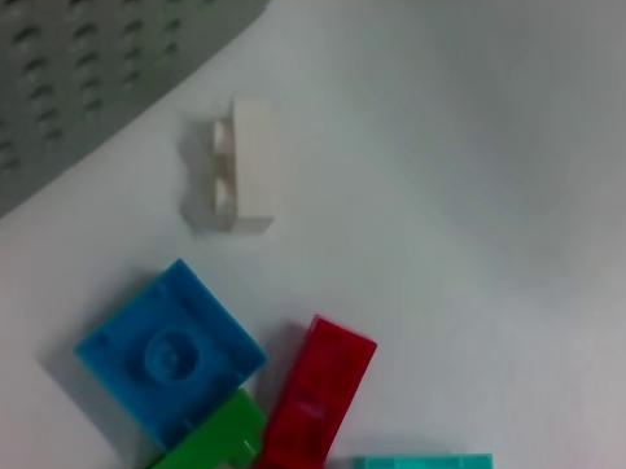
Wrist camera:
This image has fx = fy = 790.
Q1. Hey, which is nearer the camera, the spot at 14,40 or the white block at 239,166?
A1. The spot at 14,40.

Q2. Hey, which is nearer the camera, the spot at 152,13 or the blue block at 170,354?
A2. The spot at 152,13.

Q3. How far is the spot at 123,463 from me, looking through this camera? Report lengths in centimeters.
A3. 18.0 cm.

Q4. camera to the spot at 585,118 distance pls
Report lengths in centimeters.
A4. 22.9 cm.

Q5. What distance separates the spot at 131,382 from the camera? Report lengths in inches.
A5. 7.0 in.

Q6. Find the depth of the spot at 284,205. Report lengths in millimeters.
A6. 203 mm.

